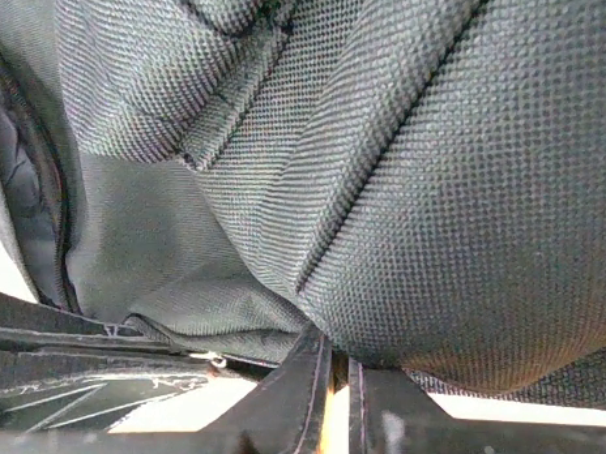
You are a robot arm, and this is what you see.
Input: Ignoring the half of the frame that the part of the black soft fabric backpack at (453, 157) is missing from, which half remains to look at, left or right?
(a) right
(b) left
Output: (a)
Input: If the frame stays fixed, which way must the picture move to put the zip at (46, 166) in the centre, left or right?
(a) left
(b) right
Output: (b)
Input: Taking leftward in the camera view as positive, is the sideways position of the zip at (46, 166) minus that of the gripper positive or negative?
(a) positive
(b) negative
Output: (a)
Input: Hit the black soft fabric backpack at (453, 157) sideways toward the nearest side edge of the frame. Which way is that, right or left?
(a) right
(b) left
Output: (a)
